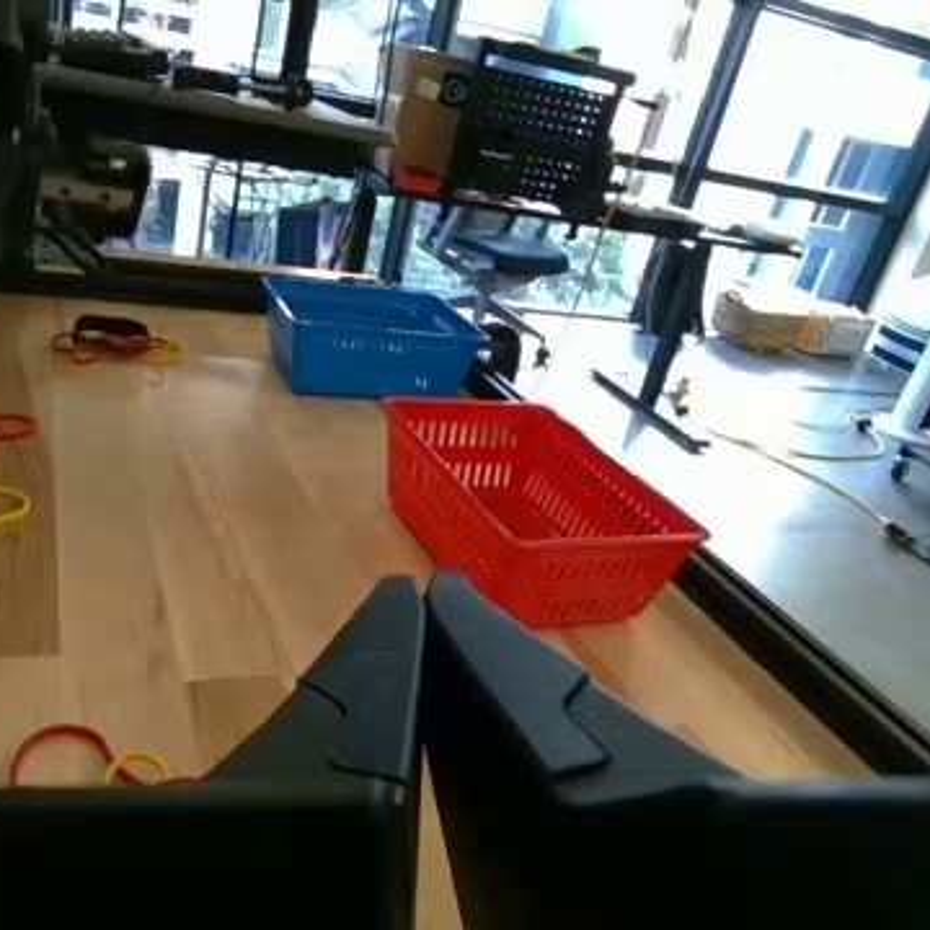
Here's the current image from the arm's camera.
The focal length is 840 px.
> What forward distance along the gripper's axis separates the fingertips from the red basket located at [525, 507]? Round it. Tell me briefly.
Approximately 37 centimeters.
> The red basket located at [525, 507], left or right of the fingertips, and how much? Round it. Tell me briefly.
Should be 9 centimeters to the right.
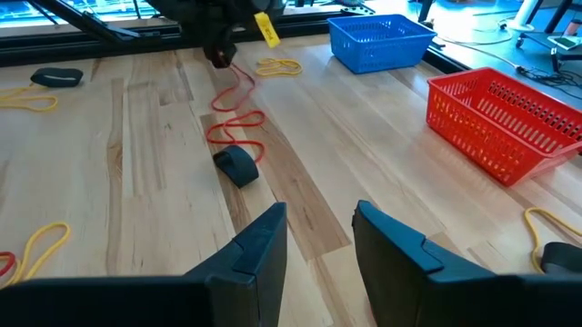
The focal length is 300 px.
> What forward distance along the gripper's axis separates the fingertips from the blue basket located at [380, 42]? Round it. Tell me briefly.
Approximately 38 centimeters.
> The red basket located at [536, 121], left or right of the fingertips, and how much? Round it. Tell me briefly.
Should be 27 centimeters to the right.
